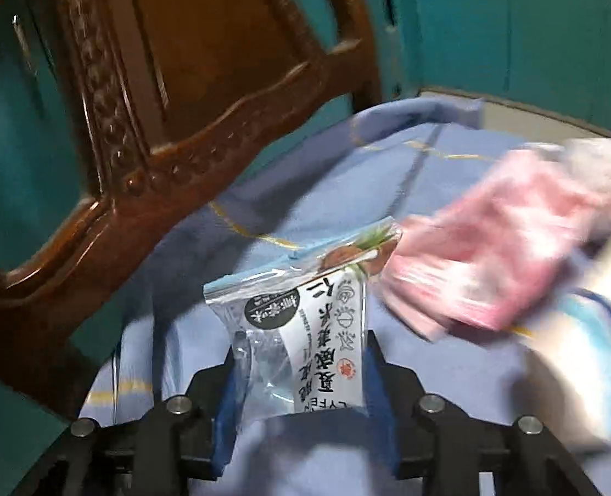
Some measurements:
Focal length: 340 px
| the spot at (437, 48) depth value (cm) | 126.6 |
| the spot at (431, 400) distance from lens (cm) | 7.5 |
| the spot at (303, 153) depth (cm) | 27.8 |
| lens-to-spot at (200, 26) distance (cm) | 15.2 |
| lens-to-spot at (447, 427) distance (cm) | 6.5 |
